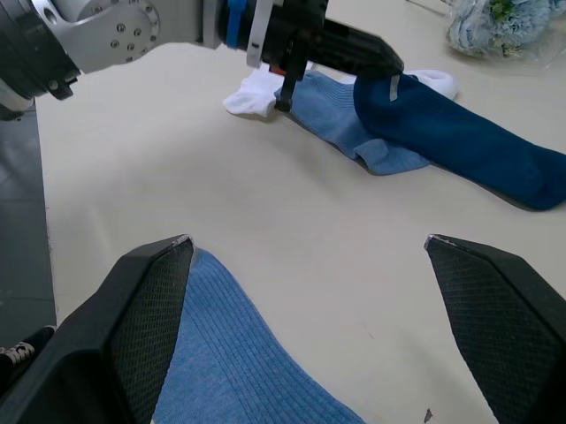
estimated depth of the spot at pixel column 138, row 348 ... 66 mm
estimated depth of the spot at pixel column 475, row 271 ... 80 mm
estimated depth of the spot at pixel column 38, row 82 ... 225 mm
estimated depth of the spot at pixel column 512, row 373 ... 68 mm
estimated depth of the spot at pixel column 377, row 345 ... 196 mm
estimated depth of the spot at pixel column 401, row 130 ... 316 mm
